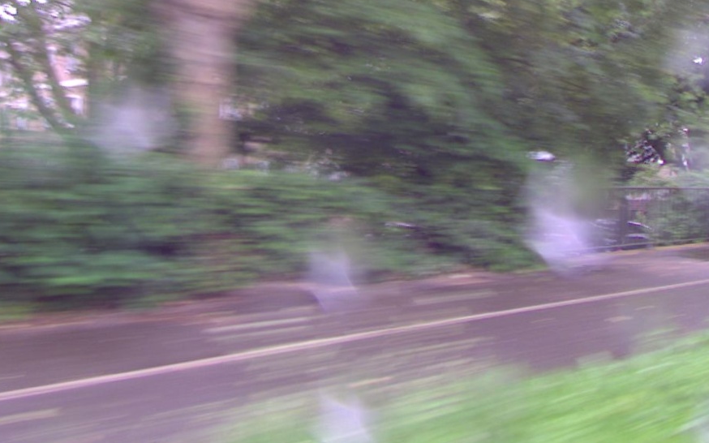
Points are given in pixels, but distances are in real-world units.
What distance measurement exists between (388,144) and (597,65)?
12.7ft

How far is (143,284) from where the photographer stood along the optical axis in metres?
6.95

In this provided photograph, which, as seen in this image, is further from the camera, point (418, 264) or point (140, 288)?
point (418, 264)

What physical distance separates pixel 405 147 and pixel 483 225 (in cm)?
135

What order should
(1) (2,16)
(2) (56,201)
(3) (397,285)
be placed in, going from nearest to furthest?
(2) (56,201), (3) (397,285), (1) (2,16)

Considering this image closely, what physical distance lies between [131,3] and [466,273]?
5.07m

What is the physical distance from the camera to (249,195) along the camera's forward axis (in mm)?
7504

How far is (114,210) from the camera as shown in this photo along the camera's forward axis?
6273 millimetres

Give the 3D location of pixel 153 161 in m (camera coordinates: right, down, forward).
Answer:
(-1.91, -0.56, 7.58)

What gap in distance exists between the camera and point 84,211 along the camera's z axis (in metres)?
6.17

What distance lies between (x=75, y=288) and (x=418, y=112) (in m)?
4.52

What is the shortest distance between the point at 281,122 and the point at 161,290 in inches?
199

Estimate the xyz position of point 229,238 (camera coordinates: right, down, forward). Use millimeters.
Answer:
(-1162, 153, 7483)

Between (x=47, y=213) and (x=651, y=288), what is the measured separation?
20.5 feet

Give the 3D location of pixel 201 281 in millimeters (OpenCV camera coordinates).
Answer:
(-1347, 509, 7100)

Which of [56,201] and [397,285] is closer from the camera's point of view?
[56,201]

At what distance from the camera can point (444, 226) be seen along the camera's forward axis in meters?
10.1

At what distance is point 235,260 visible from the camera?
7.40 metres

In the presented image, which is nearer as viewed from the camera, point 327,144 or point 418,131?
point 418,131

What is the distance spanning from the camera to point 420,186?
9.46m

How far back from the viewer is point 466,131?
9.51 m

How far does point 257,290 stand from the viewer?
7.28 m

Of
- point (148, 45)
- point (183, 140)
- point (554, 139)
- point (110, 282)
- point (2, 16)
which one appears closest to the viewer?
point (110, 282)
